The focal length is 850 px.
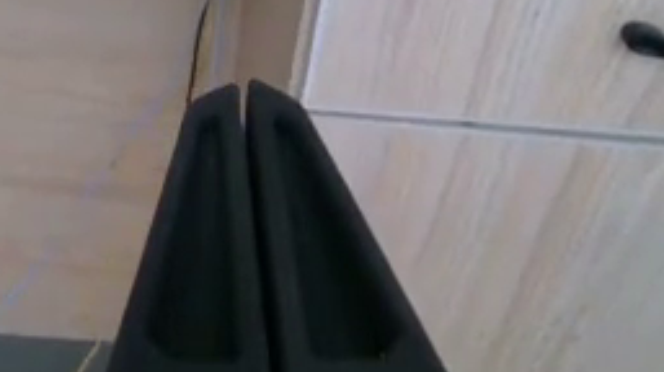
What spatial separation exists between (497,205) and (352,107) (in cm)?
12.6

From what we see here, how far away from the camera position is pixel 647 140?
1.770 ft

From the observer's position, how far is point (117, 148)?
1040 millimetres

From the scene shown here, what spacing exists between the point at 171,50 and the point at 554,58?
56.3cm

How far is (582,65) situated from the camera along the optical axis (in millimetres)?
496

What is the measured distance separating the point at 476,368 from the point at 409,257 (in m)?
0.14

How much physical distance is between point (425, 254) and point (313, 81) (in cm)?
16.1

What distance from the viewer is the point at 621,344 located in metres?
0.67

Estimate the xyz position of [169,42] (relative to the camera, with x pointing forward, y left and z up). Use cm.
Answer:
(94.7, 19.2, 16.4)

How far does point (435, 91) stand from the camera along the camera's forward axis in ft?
1.62

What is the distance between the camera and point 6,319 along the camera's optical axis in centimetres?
123.3

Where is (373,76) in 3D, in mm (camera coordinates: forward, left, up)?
(482, -19, 62)

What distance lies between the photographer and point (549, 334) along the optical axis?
650 mm

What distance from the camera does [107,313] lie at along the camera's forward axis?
124.6 centimetres

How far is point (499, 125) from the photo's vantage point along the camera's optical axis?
51.7 centimetres

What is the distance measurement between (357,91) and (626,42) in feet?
0.47

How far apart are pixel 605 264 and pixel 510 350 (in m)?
0.10

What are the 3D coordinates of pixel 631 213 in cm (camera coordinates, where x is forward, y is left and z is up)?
(58.0, -18.4, -1.7)
